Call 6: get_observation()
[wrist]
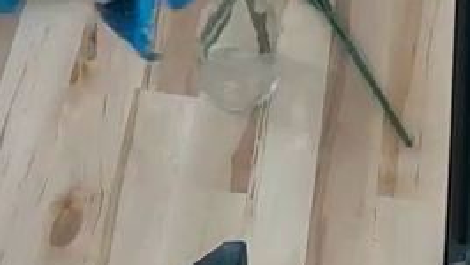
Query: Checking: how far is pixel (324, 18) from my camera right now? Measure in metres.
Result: 0.432 m.
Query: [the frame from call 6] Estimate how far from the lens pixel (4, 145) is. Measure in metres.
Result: 0.395 m.
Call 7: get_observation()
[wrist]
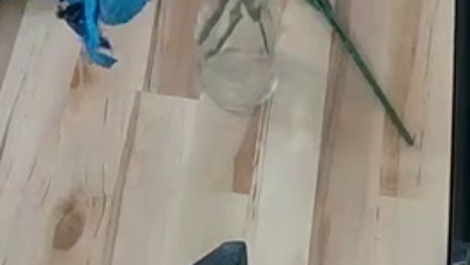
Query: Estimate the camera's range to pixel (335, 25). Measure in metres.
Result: 0.426 m.
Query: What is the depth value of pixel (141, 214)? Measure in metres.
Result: 0.380 m.
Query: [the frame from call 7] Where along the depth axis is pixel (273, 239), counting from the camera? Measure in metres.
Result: 0.373 m.
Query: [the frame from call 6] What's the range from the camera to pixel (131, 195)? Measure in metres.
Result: 0.384 m.
